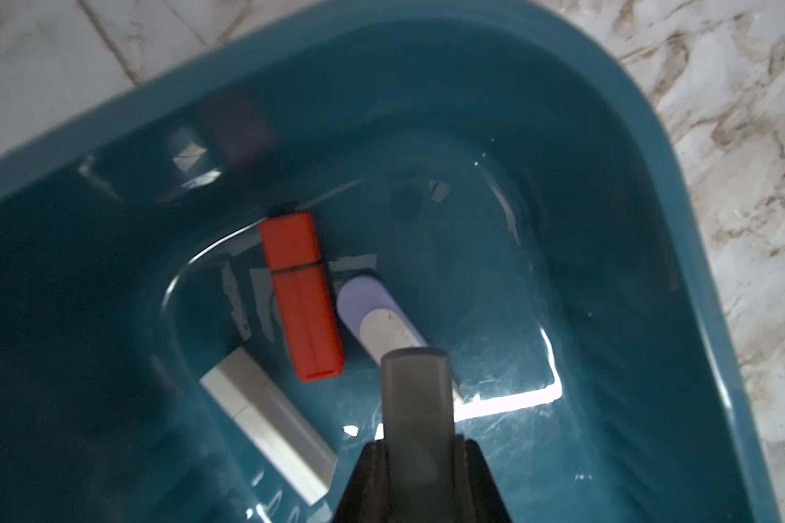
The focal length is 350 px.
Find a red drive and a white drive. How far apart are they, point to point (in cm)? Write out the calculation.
Red drive: pixel (301, 299), depth ≈ 11.7 cm
White drive: pixel (270, 424), depth ≈ 11.9 cm
Offset across the image ≈ 4.2 cm
Depth offset = 11.9 - 11.7 = 0.2 cm
Distance = √(offset across the image² + depth offset²) = √(4.2² + 0.2²) = 4.2 cm
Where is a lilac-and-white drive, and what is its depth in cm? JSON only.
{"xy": [376, 314], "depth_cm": 11.9}
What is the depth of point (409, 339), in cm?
12.1
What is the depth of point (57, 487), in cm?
9.3
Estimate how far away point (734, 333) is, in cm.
13.7
